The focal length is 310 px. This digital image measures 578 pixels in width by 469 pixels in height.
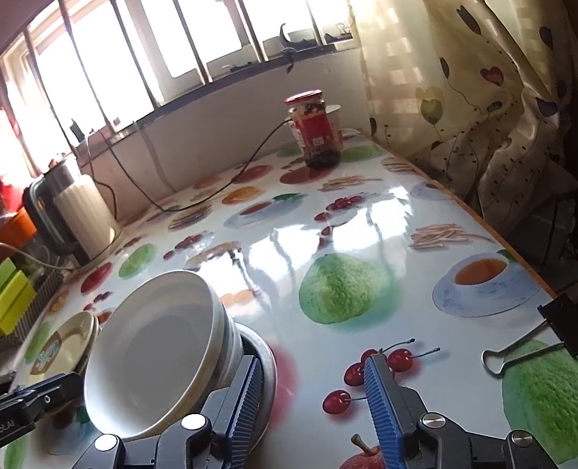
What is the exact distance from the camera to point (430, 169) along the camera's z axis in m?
0.555

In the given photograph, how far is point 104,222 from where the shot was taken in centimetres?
57.6

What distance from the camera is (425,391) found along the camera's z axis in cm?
15.5

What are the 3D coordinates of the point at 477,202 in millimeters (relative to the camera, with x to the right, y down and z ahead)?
(354, -73, 497)

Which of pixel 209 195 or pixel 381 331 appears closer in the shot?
pixel 381 331

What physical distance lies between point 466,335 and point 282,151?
2.038 ft

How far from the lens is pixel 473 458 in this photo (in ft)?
0.171

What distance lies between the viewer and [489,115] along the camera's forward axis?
462 mm

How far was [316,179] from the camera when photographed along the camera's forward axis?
496 mm

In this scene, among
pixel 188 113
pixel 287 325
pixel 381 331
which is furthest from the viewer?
pixel 188 113

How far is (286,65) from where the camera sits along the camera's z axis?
0.638 meters

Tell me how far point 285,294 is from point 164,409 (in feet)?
0.553

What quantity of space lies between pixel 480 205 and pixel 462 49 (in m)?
0.337

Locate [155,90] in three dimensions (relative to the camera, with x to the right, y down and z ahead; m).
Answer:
(-0.340, -0.381, 0.666)

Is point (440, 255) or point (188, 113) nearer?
point (440, 255)

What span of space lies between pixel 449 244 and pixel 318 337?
0.151m

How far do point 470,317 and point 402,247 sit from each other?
0.105m

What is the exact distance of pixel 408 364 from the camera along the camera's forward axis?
17.7cm

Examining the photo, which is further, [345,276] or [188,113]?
[188,113]

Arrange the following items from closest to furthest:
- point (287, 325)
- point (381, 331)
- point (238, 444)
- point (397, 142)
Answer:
1. point (238, 444)
2. point (381, 331)
3. point (287, 325)
4. point (397, 142)

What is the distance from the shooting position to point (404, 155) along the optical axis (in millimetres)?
590

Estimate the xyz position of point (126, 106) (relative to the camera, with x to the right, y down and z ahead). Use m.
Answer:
(-0.423, -0.349, 0.664)

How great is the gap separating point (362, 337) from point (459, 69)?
576mm
